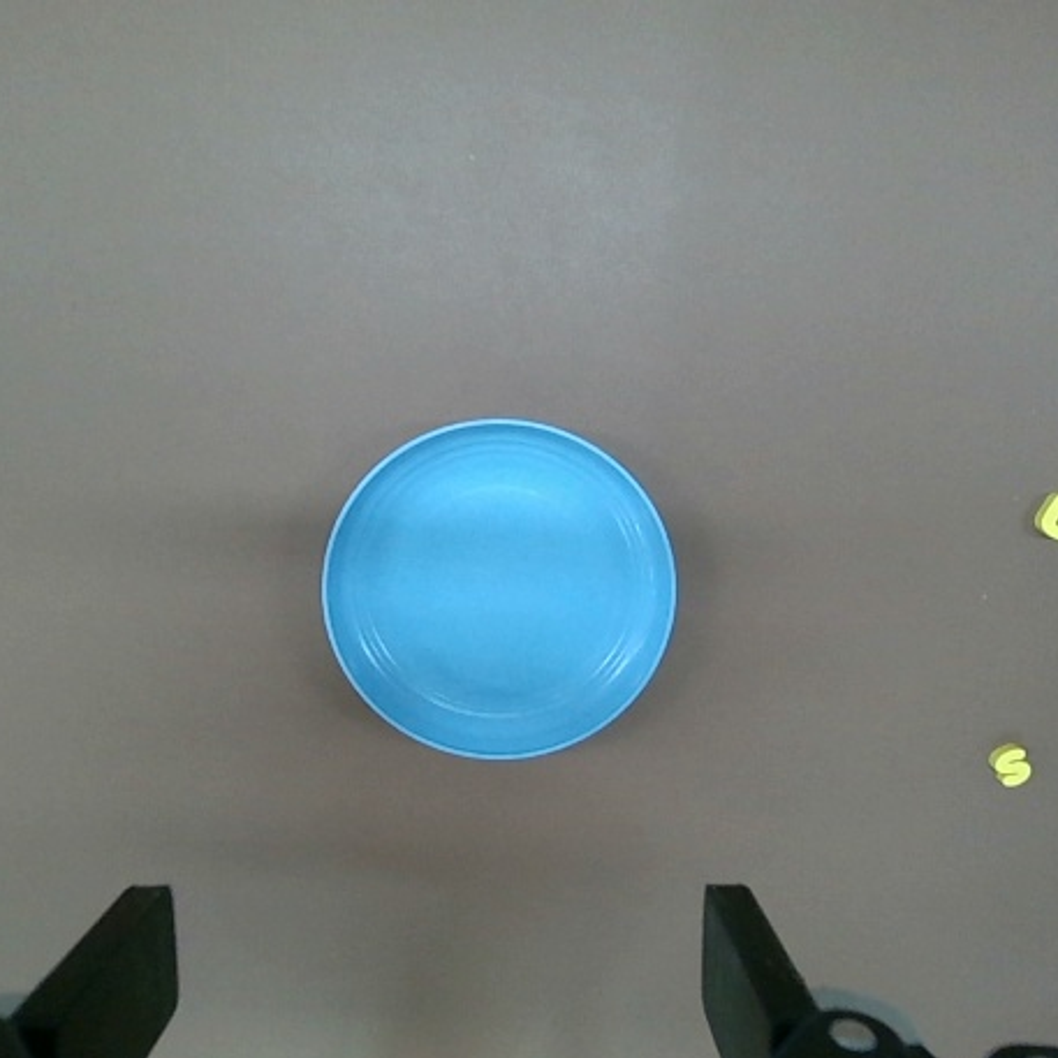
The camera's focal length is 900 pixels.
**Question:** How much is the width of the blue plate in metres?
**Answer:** 0.196 m

